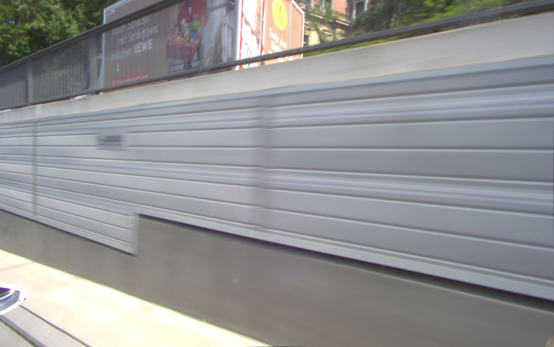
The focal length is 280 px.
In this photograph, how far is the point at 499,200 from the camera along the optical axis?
5.33ft

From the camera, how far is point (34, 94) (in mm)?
5709

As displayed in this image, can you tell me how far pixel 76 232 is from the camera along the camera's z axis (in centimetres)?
434

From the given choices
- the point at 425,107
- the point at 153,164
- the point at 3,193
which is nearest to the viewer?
the point at 425,107

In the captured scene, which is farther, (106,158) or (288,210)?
(106,158)

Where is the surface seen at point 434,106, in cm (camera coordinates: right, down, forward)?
(100, -44, 181)

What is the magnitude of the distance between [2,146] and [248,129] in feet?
21.7

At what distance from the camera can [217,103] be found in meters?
2.76

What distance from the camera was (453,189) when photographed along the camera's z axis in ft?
5.73

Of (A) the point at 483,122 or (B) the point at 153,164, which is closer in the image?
(A) the point at 483,122

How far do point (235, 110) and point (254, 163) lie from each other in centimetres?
52

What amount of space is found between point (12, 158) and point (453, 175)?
7637 mm

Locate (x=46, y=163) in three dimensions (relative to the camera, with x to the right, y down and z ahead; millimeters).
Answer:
(-3993, -249, 4890)

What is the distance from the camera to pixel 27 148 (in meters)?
5.32

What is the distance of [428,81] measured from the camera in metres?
1.81

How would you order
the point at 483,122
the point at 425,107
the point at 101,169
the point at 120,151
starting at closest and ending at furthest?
the point at 483,122 → the point at 425,107 → the point at 120,151 → the point at 101,169

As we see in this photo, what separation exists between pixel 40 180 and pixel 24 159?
2.86 ft

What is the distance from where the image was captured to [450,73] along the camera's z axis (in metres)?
1.75

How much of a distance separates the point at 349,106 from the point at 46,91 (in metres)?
5.95

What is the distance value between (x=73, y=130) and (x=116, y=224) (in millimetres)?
1740

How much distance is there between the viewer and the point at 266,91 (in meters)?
2.51

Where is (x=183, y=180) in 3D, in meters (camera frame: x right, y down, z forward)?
(-1.01, 0.02, 3.04)

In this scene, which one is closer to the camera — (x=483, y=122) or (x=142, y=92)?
(x=483, y=122)
